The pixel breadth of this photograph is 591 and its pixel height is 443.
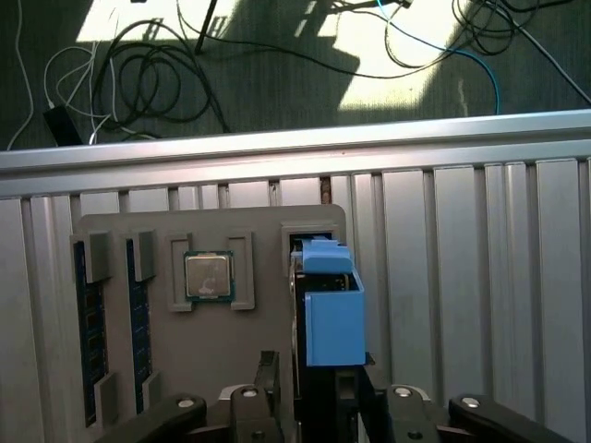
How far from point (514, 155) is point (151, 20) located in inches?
46.38

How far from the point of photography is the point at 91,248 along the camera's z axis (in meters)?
0.262

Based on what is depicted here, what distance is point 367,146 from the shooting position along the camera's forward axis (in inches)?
11.14

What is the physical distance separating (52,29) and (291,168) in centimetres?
126.5

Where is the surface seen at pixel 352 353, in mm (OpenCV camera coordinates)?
(20, 44, 128)

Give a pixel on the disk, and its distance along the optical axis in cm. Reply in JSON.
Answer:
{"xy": [332, 323], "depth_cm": 12.7}

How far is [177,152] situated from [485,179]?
9.47 inches

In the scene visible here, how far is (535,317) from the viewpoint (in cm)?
28.6

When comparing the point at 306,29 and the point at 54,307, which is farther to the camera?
the point at 306,29

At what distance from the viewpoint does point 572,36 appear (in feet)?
3.489

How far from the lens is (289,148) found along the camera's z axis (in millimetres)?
283

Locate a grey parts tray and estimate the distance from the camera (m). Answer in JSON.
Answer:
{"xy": [211, 351], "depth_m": 0.284}

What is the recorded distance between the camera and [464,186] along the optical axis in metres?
0.283

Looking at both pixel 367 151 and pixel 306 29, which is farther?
pixel 306 29

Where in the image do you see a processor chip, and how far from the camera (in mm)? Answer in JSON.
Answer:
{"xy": [210, 277], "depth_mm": 268}

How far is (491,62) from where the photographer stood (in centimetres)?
107.8

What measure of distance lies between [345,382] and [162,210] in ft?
0.674

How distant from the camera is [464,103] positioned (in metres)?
1.084

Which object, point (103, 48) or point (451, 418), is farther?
point (103, 48)

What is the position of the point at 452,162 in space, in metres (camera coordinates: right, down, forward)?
(0.122, -0.049, 0.281)
